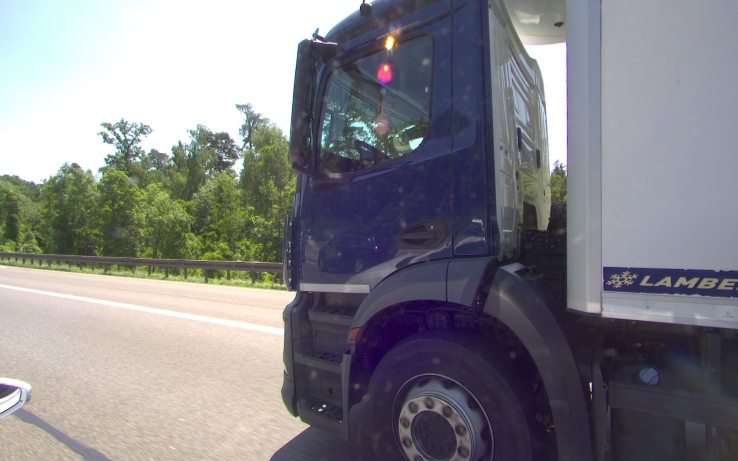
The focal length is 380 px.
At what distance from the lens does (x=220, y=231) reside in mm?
33077

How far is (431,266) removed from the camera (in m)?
2.09

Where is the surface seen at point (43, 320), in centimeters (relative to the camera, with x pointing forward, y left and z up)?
(725, 615, -164)

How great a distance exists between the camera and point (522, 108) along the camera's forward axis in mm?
2033

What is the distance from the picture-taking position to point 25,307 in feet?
28.7

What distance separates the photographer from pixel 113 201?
39301mm

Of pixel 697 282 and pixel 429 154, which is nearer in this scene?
pixel 697 282

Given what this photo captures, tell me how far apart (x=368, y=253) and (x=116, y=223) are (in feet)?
150

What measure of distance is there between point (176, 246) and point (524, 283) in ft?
108

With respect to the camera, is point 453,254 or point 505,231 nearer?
point 505,231

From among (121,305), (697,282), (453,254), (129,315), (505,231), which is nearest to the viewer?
(697,282)

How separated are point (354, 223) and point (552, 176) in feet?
5.46

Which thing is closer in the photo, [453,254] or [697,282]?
[697,282]

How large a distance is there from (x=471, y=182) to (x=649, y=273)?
86cm

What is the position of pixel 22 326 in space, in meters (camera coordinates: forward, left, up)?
(6.70, 6.06, -1.62)

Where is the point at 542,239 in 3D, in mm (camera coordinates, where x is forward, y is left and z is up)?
(2457, -1119, -57)

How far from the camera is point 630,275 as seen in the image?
1498 mm

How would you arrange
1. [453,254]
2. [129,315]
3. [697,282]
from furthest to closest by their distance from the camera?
[129,315] > [453,254] > [697,282]

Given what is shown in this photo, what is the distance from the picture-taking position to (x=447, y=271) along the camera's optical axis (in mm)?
1982

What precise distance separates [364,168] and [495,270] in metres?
1.03

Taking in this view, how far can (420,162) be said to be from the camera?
2.15 metres

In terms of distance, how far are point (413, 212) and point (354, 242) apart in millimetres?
443

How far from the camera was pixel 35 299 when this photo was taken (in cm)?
982
